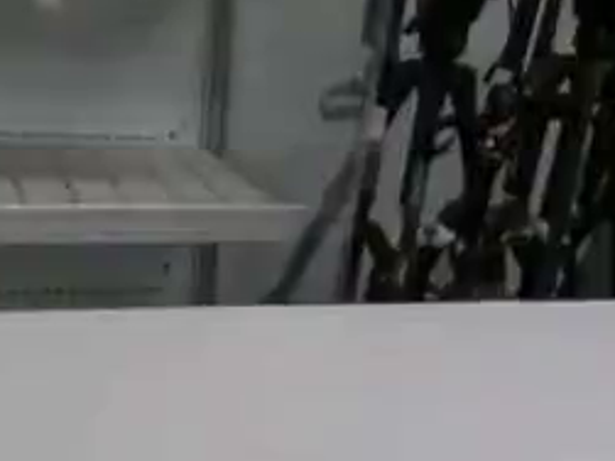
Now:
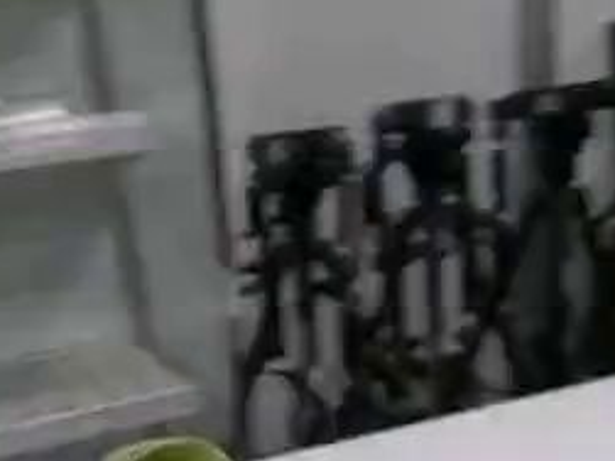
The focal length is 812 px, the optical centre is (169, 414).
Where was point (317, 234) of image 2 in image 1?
[462, 55]
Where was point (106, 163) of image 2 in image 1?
out of view
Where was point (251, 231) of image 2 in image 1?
[373, 38]
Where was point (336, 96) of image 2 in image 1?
out of view
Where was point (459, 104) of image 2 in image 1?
out of view
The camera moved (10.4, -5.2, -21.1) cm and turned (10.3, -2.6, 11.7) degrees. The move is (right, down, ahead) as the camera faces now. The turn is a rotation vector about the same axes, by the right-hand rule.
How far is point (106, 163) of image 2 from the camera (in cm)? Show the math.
Match in image 1: out of view, so can't triangulate
Depth by eye ≈ 137.9 cm
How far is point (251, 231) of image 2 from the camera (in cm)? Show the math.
Match in image 1: (373, 38)
Lens distortion: small
Corrected for the turn = (373, 38) rotated by (-10.3, 2.6, -11.7) degrees = (335, 165)
Parallax in x = 335 - 251 = 84 px
Pixels from centre = 335 - 169 = 166 px
Depth = (focal length × move right - pixels from centre × move ahead) / parallax = (812 × 10.4 - 166 × (-21.1)) / 84 = (8444.8 - (-3502.6)) / 84 = 11947.4 / 84 = 142.2 cm
